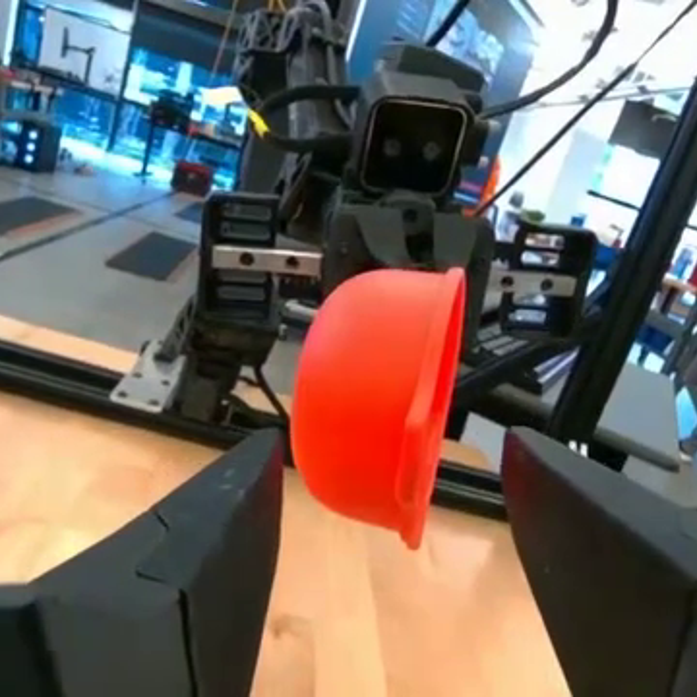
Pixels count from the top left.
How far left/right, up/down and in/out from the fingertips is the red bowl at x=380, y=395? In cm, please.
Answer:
0.1cm left; 1.0cm up; 0.7cm forward.
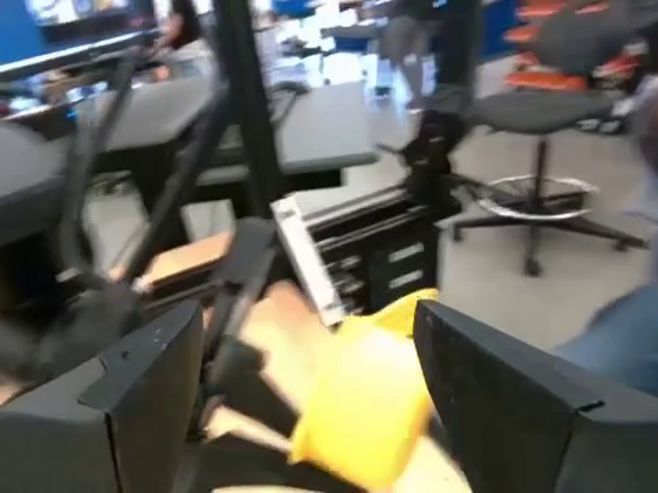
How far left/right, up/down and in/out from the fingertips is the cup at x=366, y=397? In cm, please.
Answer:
2.9cm right; 5.9cm down; 4.8cm forward.
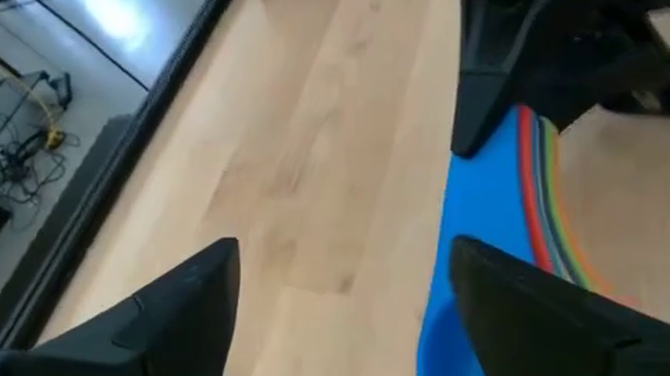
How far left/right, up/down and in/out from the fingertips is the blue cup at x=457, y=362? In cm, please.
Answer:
4.3cm right; 5.9cm down; 3.2cm forward.
